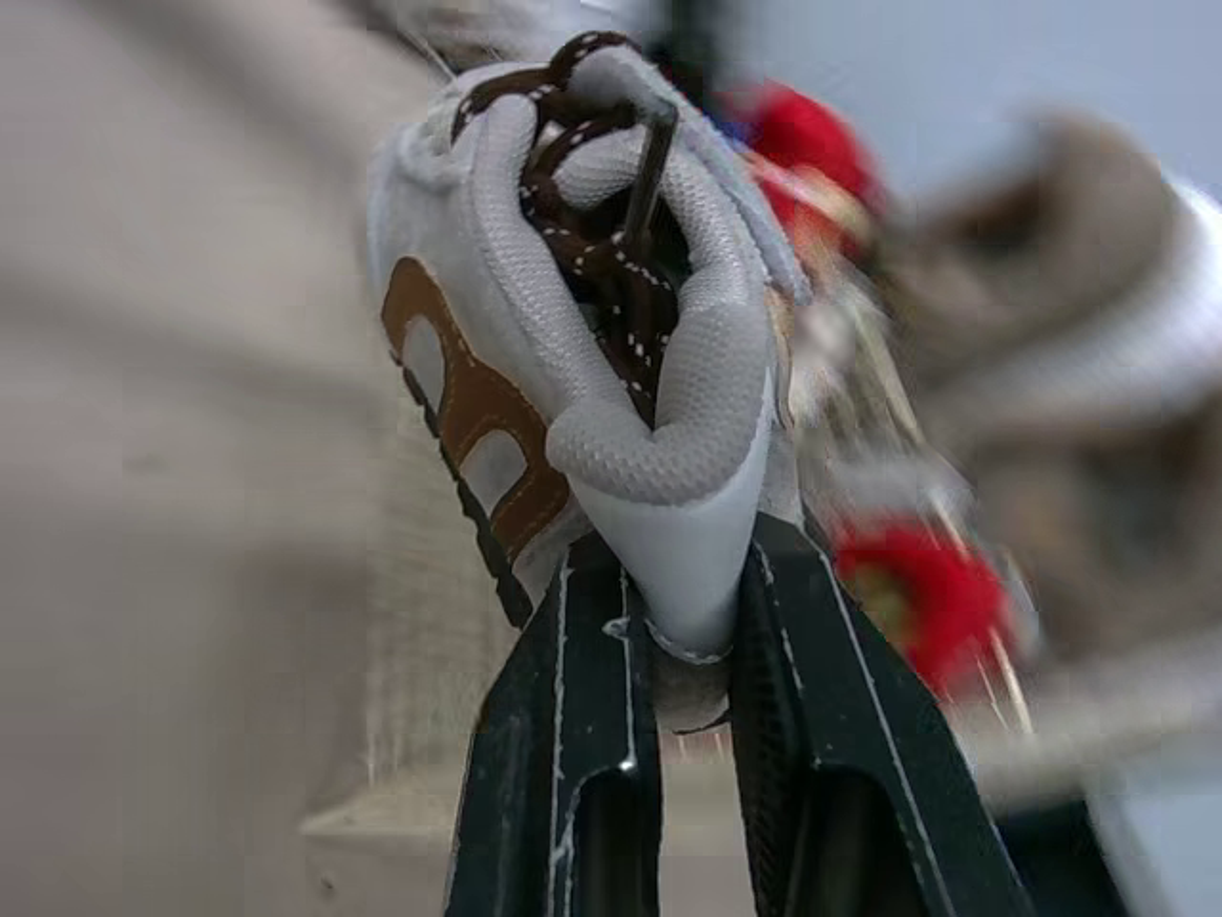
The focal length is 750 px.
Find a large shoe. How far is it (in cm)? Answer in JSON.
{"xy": [579, 409], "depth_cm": 7.6}
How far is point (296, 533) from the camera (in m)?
0.275
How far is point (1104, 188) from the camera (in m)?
0.260
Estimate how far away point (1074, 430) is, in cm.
24.2
